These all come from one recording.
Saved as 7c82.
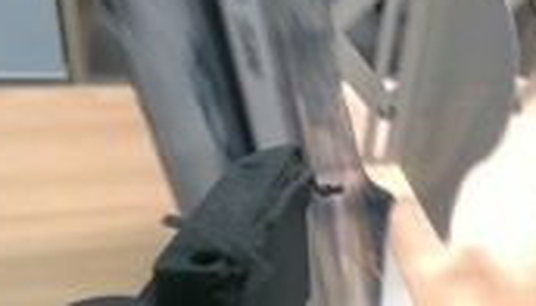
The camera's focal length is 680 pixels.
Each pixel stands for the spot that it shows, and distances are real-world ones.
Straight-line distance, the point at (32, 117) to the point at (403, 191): 23.2 centimetres.
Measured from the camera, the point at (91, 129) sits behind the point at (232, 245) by 37.2 centimetres.
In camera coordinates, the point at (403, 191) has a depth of 40.2 centimetres.
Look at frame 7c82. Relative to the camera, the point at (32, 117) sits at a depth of 45.2 centimetres.
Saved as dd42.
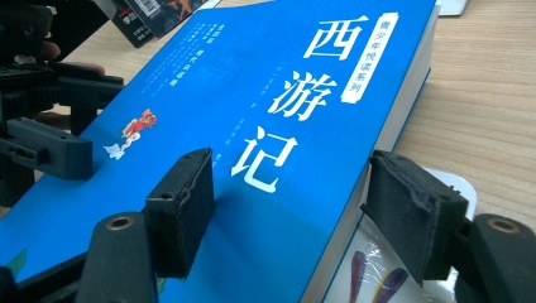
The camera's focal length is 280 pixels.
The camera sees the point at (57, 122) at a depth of 21.0 centimetres.
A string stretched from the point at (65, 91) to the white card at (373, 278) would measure 22.1 centimetres.
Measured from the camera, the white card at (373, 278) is 10.0 centimetres away.
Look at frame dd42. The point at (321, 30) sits 12.5 centimetres from the camera.
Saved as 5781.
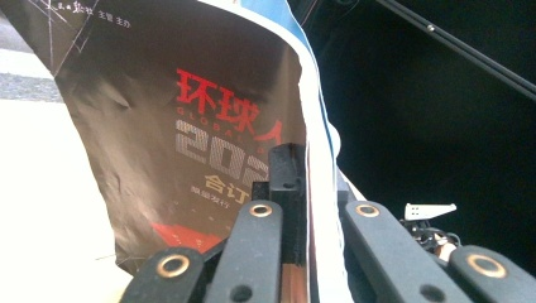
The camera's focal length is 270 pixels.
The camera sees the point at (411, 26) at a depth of 127.2 centimetres.
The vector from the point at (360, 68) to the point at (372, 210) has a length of 157.0 centimetres.
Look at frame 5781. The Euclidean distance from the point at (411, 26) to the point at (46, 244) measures 150.5 centimetres.
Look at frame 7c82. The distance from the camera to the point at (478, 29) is 28.8 centimetres.
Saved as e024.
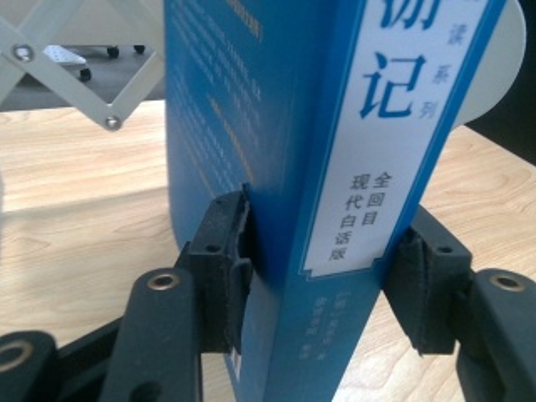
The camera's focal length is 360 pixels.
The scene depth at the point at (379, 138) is 6.3 centimetres.
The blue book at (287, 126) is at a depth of 6.5 centimetres.
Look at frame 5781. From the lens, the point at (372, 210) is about 7.2 centimetres away.
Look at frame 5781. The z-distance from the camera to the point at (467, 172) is 112.3 centimetres.
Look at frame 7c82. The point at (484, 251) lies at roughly 35.9 centimetres from the camera.
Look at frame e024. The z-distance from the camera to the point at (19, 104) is 151.0 centimetres.
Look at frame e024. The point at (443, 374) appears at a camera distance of 19.7 centimetres.
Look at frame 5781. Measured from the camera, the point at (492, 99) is 104.6 centimetres away.
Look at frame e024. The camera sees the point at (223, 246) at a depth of 7.3 centimetres.
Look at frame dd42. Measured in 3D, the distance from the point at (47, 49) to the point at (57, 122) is 5.2 centimetres.
